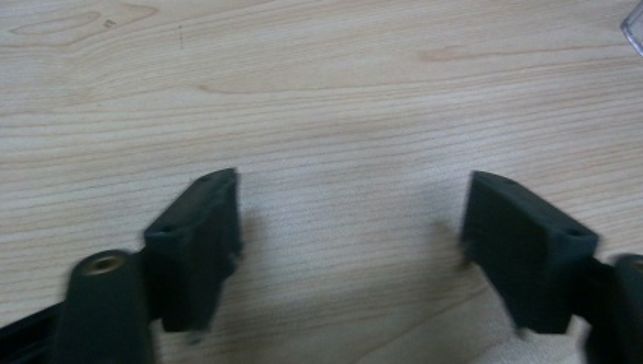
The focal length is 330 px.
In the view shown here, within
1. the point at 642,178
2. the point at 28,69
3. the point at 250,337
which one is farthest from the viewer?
the point at 28,69

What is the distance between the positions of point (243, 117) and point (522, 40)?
124mm

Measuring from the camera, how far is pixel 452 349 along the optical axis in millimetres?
90

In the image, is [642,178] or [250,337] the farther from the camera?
[642,178]

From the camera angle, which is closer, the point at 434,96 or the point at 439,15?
the point at 434,96

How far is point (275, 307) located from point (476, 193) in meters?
0.06

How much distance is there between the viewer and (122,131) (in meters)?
0.12

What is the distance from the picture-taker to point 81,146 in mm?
118

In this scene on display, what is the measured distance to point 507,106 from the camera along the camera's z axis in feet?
0.41

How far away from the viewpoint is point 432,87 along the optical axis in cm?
13.0

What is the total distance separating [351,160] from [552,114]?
80mm

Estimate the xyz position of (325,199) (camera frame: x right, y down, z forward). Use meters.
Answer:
(0.001, 0.006, 0.109)

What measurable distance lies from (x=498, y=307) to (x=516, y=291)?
0.093 ft

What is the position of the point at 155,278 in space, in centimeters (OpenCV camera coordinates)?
(-3.2, 1.9, 6.3)

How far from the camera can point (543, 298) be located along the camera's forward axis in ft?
0.21

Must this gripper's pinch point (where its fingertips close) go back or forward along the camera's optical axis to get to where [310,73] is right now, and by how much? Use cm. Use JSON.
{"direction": "forward", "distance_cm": 1.9}

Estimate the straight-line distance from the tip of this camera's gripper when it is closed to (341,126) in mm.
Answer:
29

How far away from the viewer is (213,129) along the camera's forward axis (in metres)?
0.12

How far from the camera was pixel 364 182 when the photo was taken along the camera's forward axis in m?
0.11

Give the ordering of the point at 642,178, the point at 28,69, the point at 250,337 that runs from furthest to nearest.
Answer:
the point at 28,69 → the point at 642,178 → the point at 250,337

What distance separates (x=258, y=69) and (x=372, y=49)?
0.159ft

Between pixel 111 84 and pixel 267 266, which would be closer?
pixel 267 266

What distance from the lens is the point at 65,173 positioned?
0.372 feet

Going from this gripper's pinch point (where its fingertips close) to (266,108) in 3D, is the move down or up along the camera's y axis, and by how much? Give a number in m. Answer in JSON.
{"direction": "up", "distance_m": 0.036}

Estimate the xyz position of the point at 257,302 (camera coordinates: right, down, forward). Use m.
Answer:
(-0.019, 0.035, 0.095)

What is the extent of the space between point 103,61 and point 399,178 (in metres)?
0.13

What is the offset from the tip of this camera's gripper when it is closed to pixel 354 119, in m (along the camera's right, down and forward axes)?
(0.003, -0.031, 0.010)
